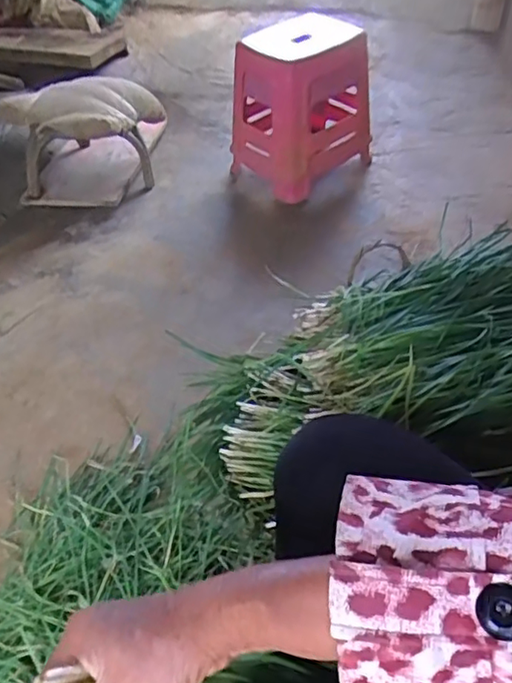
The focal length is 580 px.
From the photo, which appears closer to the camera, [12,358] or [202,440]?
[202,440]

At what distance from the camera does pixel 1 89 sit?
6.433ft

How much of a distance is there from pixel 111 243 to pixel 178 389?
0.610 meters

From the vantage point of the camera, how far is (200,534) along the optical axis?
85.7cm

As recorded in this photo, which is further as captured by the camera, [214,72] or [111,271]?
[214,72]

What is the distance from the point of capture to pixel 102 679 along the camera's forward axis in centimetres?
30.5

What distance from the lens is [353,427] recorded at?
1.430 ft

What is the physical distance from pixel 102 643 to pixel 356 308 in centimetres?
56.5

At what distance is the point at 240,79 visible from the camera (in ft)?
5.297

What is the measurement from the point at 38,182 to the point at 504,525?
1.603 metres

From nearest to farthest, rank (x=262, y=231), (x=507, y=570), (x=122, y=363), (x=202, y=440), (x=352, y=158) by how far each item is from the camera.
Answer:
(x=507, y=570), (x=202, y=440), (x=122, y=363), (x=262, y=231), (x=352, y=158)

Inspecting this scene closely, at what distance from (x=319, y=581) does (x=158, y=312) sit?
1063 millimetres

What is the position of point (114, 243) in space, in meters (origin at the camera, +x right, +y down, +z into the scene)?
(-0.372, -0.257, 1.541)

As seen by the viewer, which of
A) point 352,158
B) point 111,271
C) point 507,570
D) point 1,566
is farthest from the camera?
point 352,158

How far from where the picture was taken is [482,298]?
770 mm

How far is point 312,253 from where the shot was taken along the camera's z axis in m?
1.556

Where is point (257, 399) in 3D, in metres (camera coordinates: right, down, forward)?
(0.003, 0.079, 0.807)

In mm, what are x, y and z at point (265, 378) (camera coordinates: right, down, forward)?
(13, 52, 821)

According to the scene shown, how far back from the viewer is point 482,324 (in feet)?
2.379

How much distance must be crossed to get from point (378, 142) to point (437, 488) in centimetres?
175.4

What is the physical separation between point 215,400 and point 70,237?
37.58 inches

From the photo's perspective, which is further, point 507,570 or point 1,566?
point 1,566

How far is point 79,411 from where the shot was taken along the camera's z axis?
110.0cm
